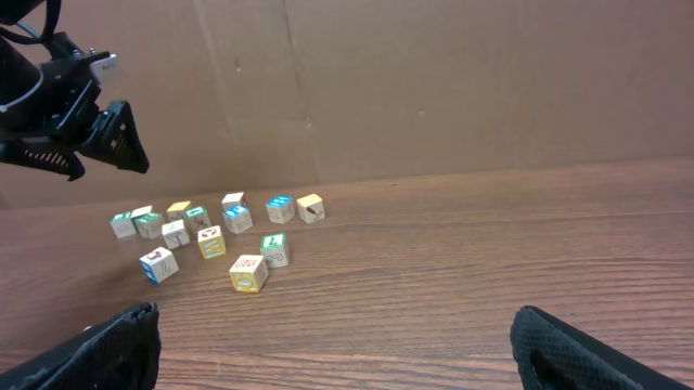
(1) camera to the spot at pixel x=185, y=324 distance pls
Solution: 37.1 cm
(2) The cardboard wall at x=434, y=87 is how far from the spot at pixel x=49, y=195?
Solution: 87.8 cm
(3) What is the distance between the camera and the cardboard wall at x=434, y=87?
Solution: 55.7 cm
(4) What's the extra depth of the spot at pixel x=49, y=195 beyond the spot at pixel x=585, y=367?
Solution: 73.7 cm
(5) Which is the more distant of the spot at pixel x=429, y=67 and the spot at pixel x=409, y=255?
Solution: the spot at pixel x=429, y=67
(6) I need the actual distance from the spot at pixel x=585, y=367 to the spot at pixel x=632, y=146, not the on-screen one.
Solution: 64.5 cm
(7) How long would a straight line from the spot at pixel x=185, y=324 to the spot at pixel x=409, y=255 be?
Solution: 26.0 cm
(8) What depth does the camera see the spot at pixel x=632, y=146 at?
Solution: 55.3 cm
